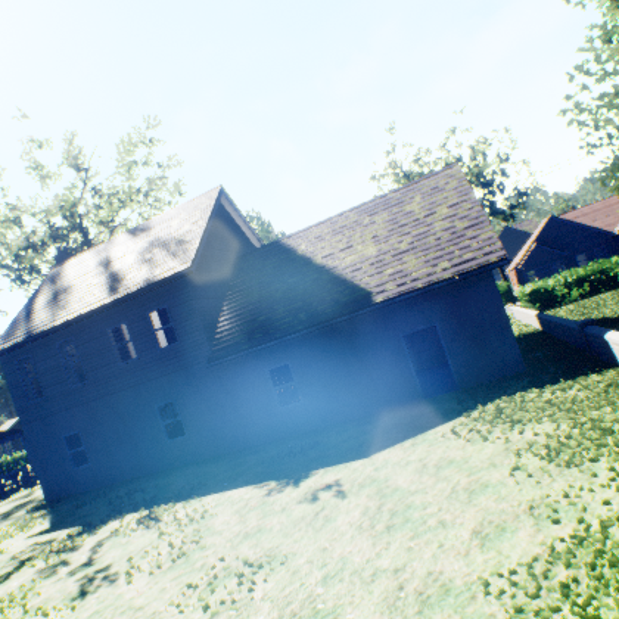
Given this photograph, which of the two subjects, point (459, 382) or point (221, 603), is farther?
point (459, 382)

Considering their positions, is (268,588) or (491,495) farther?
(491,495)

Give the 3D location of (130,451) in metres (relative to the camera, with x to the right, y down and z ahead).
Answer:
(-7.30, 5.81, 18.63)

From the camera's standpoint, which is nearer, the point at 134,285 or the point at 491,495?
the point at 491,495

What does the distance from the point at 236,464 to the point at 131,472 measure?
6558mm

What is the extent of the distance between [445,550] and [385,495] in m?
2.43

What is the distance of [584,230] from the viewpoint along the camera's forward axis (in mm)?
54621

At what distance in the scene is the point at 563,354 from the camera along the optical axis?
1495 cm

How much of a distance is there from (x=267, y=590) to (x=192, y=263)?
13157mm

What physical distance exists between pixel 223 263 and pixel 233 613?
16665mm

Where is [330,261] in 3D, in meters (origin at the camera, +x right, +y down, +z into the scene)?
(0.79, -1.80, 18.38)

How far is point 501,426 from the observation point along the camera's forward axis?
984 cm

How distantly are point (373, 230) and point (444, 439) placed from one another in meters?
10.3

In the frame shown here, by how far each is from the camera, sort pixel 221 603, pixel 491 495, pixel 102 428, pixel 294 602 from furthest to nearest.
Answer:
pixel 102 428, pixel 491 495, pixel 221 603, pixel 294 602

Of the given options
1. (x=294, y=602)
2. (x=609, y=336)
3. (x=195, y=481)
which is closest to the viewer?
(x=294, y=602)

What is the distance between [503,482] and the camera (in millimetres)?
7094

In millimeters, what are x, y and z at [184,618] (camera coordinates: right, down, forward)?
(-1668, 4124, 6012)

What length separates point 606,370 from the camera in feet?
37.2

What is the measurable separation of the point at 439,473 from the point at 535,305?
2726 centimetres

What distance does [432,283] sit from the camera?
48.5ft

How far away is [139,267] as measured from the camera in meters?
19.6

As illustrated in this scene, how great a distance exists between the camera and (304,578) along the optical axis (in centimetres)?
608

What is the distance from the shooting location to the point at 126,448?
1869cm
